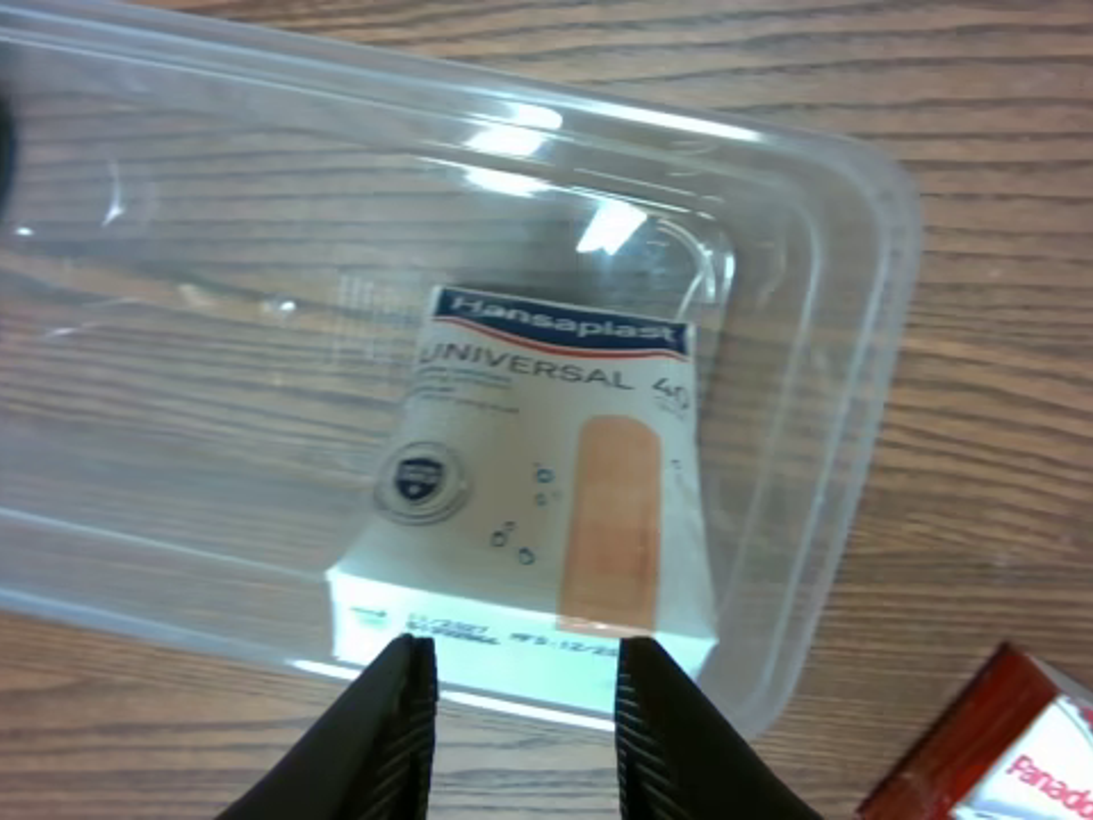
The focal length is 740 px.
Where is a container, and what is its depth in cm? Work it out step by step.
Position in the image: (274, 178)
Edges: (255, 661), (369, 50)
Size in pixels = sqrt((369 - 255)^2 + (661 - 50)^2) = 622 px
True size ≈ 22.3 cm
Distance from the camera = focal length * true size / size in pixels = 740 * 22.3 / 622 = 26.5 cm
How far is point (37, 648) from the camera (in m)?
0.292
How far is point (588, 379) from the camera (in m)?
0.186
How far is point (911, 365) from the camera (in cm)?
23.9
